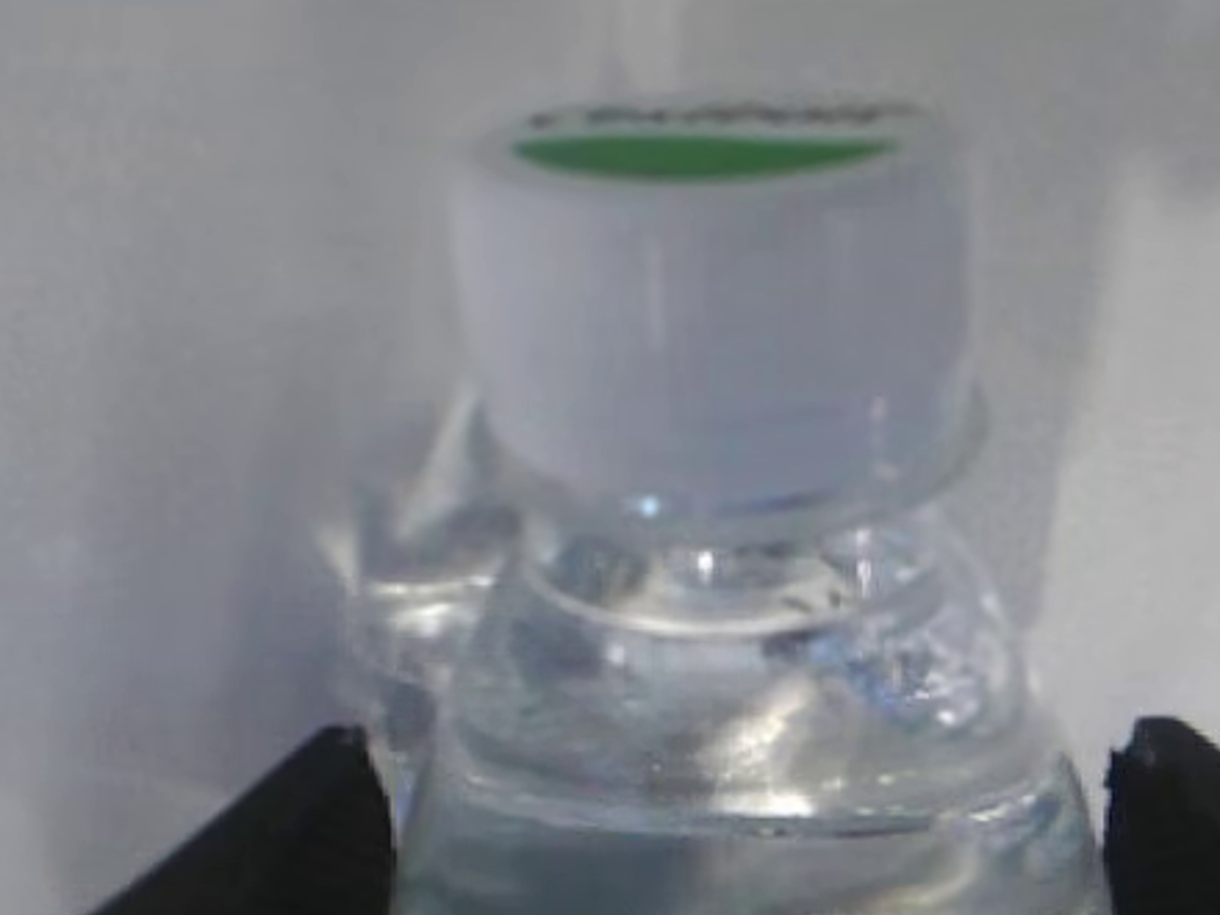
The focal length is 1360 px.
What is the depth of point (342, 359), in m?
0.113
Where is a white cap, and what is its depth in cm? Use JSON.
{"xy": [711, 286], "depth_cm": 11.4}
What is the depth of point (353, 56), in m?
0.104
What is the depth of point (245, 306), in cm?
10.9
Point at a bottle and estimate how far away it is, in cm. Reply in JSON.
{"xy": [725, 439], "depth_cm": 11.9}
